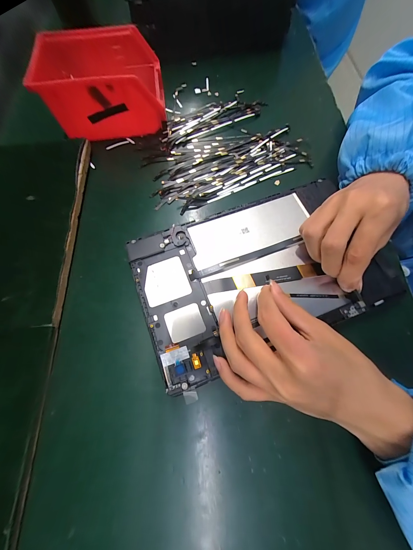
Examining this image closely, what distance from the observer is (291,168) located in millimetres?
272

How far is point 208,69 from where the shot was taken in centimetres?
37.2

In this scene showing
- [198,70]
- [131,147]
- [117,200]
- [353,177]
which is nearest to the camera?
[353,177]

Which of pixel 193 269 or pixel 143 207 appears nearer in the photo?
pixel 193 269

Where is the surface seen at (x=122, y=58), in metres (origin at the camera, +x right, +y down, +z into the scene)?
(-0.112, -0.288, 0.285)

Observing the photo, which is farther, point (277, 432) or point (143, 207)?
point (143, 207)

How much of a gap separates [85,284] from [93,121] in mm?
213

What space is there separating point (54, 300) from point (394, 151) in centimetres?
34.7

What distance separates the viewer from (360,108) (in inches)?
10.16

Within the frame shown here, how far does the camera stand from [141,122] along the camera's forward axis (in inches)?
10.92

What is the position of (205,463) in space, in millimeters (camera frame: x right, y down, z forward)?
(-1, 149, 168)

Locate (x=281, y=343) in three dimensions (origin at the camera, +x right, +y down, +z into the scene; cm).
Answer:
(5.0, 4.6, 14.4)

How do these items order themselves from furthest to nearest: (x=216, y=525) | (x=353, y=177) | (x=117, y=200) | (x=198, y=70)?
(x=198, y=70) → (x=117, y=200) → (x=353, y=177) → (x=216, y=525)

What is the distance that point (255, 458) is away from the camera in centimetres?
17.1

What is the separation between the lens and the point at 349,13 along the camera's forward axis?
0.543m

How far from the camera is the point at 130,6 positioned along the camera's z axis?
12.40 inches

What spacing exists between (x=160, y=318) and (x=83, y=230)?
14.3 cm

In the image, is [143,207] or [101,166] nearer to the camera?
[143,207]

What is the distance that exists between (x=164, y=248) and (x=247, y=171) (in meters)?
0.150

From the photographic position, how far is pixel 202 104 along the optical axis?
31.9 cm

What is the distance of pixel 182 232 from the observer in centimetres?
22.3

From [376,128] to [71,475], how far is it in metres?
0.400

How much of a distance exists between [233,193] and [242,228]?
2.40 inches
